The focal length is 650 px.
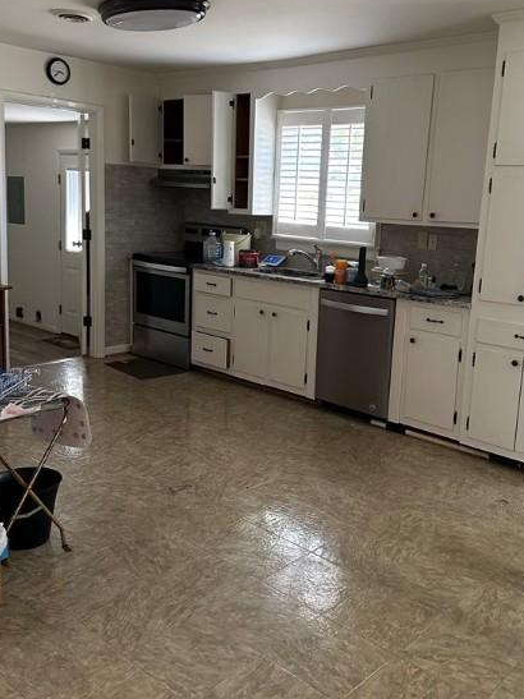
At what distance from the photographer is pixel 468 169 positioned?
4.02m

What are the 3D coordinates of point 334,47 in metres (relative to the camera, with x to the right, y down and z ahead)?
(0.51, -2.14, 4.51)

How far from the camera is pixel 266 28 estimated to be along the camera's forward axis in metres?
4.01

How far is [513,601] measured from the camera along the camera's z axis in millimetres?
2607

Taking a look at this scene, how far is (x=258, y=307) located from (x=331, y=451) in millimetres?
1487

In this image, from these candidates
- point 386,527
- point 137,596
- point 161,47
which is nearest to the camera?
point 137,596

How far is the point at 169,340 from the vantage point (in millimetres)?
5888

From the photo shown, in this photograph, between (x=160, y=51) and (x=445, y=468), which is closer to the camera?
(x=445, y=468)

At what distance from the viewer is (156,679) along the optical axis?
2.17 m

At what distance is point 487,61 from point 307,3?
48.4 inches

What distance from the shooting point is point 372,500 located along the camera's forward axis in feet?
11.3

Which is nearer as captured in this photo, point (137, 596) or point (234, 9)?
point (137, 596)

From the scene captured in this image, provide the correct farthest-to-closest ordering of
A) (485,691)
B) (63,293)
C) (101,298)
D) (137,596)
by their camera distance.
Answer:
(63,293) → (101,298) → (137,596) → (485,691)

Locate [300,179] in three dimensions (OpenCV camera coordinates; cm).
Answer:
(33, -142, 536)

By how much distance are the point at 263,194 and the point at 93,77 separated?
1.77m

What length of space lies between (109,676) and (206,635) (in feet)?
1.17

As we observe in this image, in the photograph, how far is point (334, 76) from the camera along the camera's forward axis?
15.7 feet

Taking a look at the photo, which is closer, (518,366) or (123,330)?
(518,366)

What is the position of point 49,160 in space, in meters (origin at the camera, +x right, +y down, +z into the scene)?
(-2.27, -2.03, 7.02)

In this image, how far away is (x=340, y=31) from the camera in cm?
400

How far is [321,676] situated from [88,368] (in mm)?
4012

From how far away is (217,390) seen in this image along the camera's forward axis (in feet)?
17.3

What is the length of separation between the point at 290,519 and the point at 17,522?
1228 mm
